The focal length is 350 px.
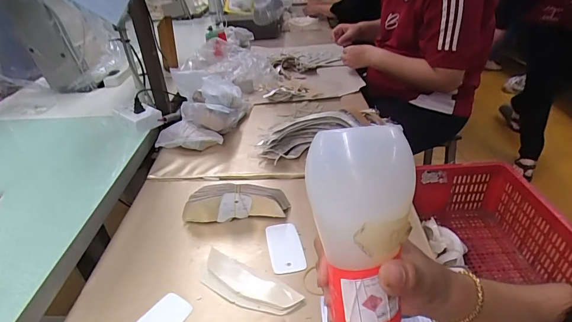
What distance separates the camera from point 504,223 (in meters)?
1.02

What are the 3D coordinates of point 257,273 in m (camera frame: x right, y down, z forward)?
(-0.043, 0.167, 0.517)

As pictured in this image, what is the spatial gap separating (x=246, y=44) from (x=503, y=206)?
3.668ft

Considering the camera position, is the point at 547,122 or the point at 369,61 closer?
the point at 369,61

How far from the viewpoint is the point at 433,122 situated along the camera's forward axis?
1122 mm

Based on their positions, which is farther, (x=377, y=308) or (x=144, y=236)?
(x=144, y=236)

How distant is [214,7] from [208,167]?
1412 mm

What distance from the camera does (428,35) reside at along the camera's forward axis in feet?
3.29

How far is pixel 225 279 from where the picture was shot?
0.51m

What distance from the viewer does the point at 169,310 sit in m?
0.47

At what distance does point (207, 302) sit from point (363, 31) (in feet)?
3.79

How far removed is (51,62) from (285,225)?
0.88 metres

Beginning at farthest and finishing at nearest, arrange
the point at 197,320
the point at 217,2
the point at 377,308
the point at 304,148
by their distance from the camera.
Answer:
1. the point at 217,2
2. the point at 304,148
3. the point at 197,320
4. the point at 377,308

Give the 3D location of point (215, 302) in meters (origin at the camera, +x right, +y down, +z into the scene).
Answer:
(-0.098, 0.195, 0.481)

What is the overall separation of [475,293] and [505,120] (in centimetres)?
248.2

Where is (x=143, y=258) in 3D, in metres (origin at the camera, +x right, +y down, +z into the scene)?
(-0.228, 0.156, 0.555)

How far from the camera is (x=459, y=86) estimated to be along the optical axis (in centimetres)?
107.5

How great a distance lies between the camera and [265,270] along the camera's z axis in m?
0.52

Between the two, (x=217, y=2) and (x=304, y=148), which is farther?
(x=217, y=2)

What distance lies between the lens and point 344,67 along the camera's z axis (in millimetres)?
1202

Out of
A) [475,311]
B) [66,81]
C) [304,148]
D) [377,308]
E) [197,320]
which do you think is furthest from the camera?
[66,81]

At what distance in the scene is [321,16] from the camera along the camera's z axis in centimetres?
184.3

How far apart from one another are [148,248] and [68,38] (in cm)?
78.1
